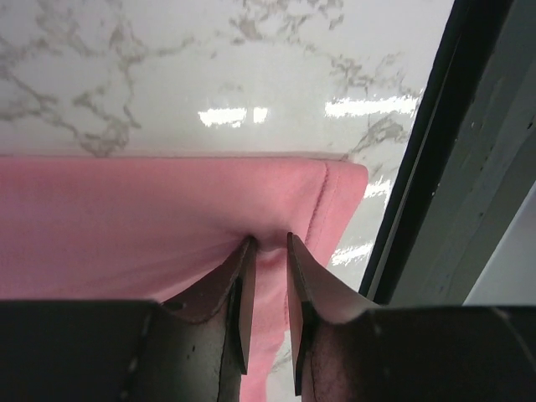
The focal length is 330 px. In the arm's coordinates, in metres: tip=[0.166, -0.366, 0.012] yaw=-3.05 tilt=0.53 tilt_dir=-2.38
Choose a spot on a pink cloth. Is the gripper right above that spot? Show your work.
Pink cloth: pixel (94, 228)
Where the gripper would land: (268, 243)
Error right in the image ≈ -0.065 m
Error up in the image ≈ 0.029 m
Image right, in the arm's axes = (cos(yaw), sin(yaw)) = (cos(-3.05), sin(-3.05)) = (-0.996, -0.091)
Image up, in the arm's axes = (-sin(yaw), cos(yaw)) = (0.091, -0.996)
Move = error right · image right + error up · image up = -0.065 · (-0.996, -0.091) + 0.029 · (0.091, -0.996) = (0.067, -0.023) m
New position = tip + move = (0.166, -0.366) + (0.067, -0.023) = (0.233, -0.389) m
Distance to move = √(0.067² + (-0.023)²) = 0.071 m
Lined up (within 0.02 m)? 0.071 ≥ 0.02, so no
